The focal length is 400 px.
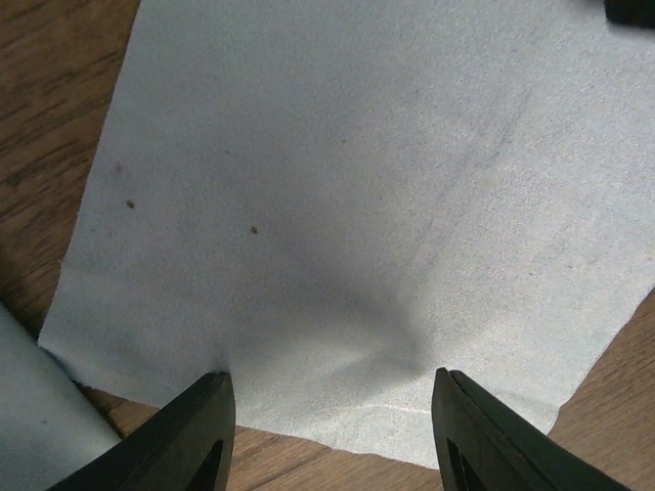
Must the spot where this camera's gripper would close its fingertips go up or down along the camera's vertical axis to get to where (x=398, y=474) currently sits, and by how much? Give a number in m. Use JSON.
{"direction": "down", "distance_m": 0.032}

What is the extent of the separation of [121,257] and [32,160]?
23 mm

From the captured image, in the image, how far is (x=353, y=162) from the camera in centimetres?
8.1

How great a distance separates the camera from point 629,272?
0.10 meters

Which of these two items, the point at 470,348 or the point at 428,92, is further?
the point at 470,348

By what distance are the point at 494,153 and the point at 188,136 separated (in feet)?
0.20

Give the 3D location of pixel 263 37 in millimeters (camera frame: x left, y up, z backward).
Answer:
(12, 37, -70)

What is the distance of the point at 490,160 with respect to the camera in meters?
0.09

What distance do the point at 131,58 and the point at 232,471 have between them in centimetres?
10.0

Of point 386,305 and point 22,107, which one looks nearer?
point 22,107

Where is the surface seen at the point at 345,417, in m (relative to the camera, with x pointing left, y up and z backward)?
(-0.004, -0.045, -0.106)

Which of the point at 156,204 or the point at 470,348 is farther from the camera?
the point at 470,348

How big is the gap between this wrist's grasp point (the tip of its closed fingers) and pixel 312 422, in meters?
0.02

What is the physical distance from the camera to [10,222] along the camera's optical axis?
0.07 metres

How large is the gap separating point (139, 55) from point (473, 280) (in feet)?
0.27

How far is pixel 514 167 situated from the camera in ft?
0.29

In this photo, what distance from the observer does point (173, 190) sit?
0.08 metres

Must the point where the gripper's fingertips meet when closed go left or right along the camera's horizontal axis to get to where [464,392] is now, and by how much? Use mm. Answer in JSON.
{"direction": "right", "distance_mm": 25}

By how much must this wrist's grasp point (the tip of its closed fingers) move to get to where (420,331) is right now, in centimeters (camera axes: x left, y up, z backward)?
(-2.1, 1.4, -0.4)

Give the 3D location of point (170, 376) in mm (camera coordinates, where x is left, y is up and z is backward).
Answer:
(37, -30, -92)

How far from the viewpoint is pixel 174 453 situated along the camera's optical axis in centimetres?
6.4

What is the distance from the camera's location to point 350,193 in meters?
0.08

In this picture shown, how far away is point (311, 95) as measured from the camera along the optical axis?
75 millimetres

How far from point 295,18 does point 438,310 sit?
7.0cm
